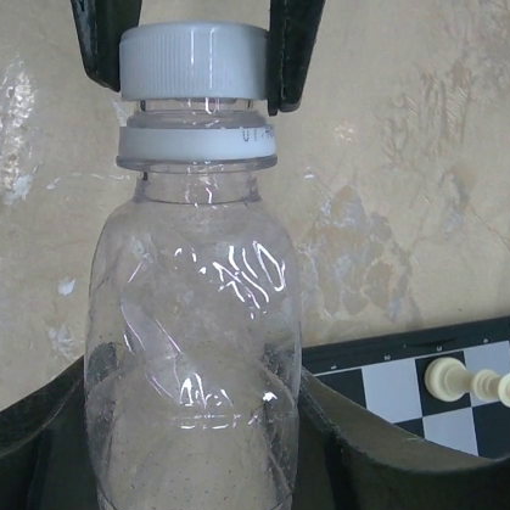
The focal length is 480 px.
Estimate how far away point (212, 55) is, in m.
0.08
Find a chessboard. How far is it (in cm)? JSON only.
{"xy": [377, 371], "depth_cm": 27.9}
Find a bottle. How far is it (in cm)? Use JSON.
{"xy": [194, 347], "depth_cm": 8.7}
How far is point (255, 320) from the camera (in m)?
0.09
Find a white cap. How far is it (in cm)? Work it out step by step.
Pixel: (169, 60)
Edge pixels: (121, 61), (264, 60)
Size in pixels = sqrt((264 - 121)^2 + (61 - 60)^2) = 143 px
Real size ≈ 2.5 cm
Depth = focal length * real size / size in pixels = 480 * 2.5 / 143 = 8.4 cm
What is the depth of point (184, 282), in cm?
8.7
